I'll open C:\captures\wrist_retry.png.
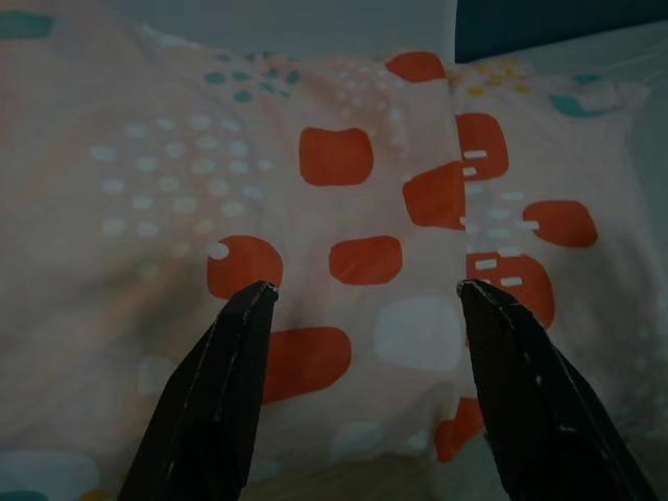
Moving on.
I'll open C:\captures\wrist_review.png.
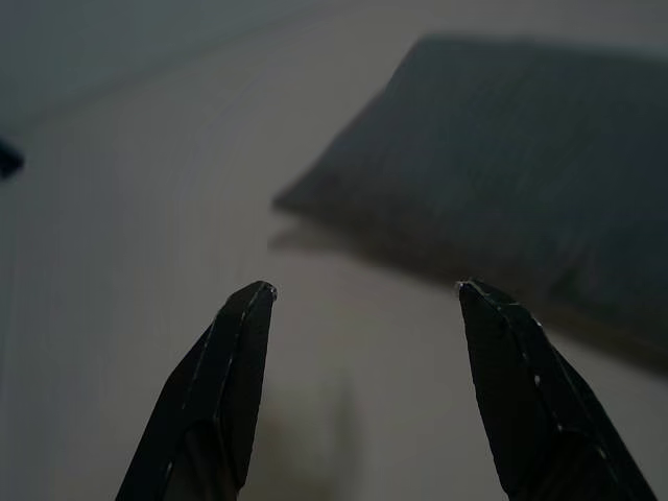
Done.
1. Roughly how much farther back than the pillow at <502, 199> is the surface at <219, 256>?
17.1 cm
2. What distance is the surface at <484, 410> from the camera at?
9.2 cm
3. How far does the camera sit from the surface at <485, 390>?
9.3 cm
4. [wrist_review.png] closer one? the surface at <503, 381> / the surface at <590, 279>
the surface at <503, 381>
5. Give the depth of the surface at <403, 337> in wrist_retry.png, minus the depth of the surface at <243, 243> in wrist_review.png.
-16.5 cm
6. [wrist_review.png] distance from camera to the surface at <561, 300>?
25.1 cm
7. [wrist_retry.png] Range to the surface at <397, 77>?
32.9 cm
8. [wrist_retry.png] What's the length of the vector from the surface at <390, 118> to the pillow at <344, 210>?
8.2 cm
